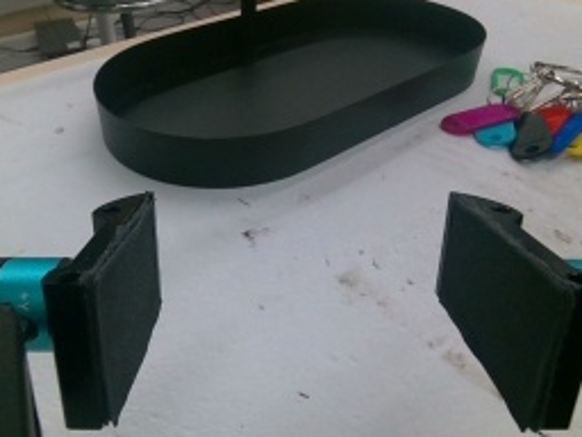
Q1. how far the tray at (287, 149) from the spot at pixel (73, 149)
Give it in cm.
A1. I'd say 13.1cm.

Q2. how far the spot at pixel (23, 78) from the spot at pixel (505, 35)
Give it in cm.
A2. I'd say 40.7cm.

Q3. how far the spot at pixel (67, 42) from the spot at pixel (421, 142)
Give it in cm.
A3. I'd say 206.3cm.

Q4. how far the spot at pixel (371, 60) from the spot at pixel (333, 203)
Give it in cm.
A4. I'd say 19.2cm.

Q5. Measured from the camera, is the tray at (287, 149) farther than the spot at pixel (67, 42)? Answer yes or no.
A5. No

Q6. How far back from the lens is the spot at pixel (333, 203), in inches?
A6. It's about 9.9in away.

